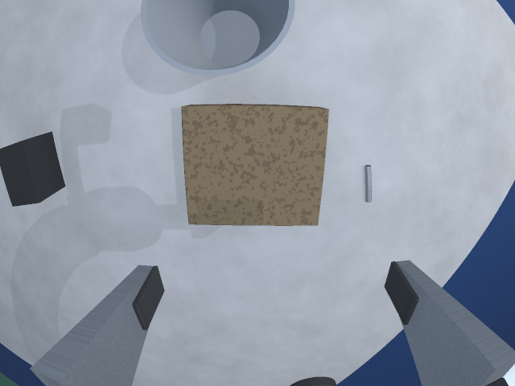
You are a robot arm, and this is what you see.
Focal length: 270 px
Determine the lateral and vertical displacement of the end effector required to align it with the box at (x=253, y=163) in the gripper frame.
left 13 mm, up 19 mm
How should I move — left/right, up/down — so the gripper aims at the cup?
left 45 mm, up 125 mm
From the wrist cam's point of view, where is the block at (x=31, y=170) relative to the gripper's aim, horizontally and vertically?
left 219 mm, up 24 mm
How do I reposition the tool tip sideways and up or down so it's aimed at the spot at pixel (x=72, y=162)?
left 200 mm, up 18 mm
